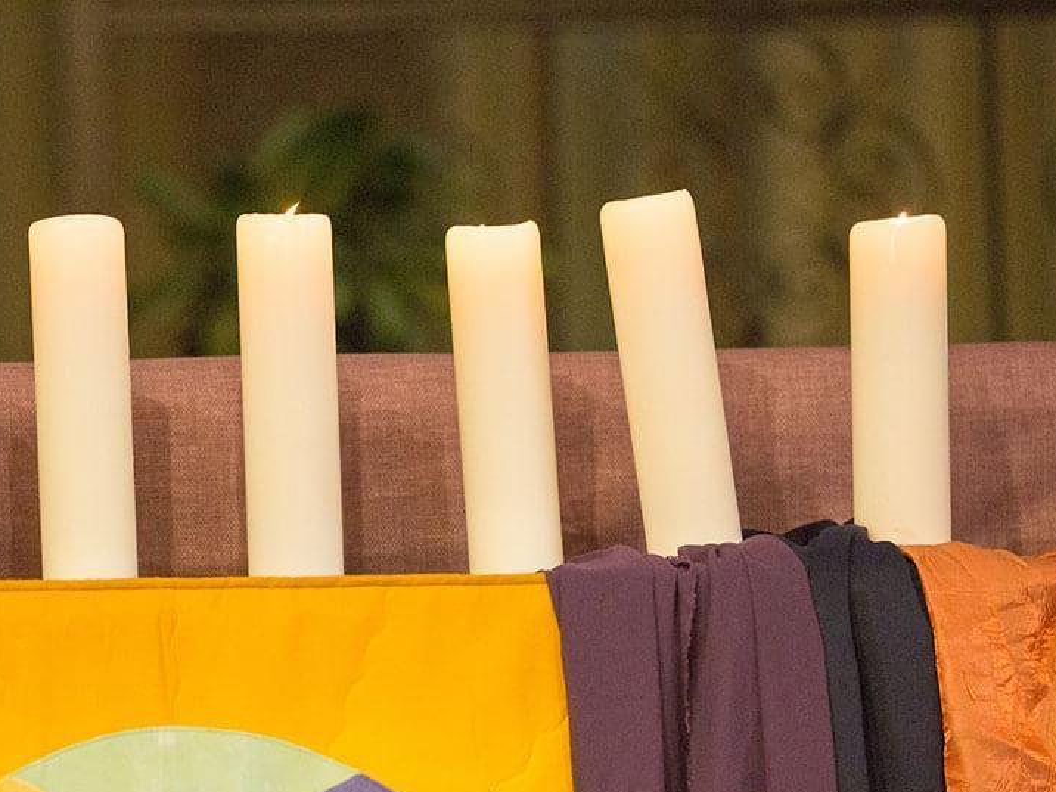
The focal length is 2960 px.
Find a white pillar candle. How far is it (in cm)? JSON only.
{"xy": [289, 396], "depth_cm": 200.5}
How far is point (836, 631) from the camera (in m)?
1.910
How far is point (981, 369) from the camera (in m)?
2.292
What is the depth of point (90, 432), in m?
1.999
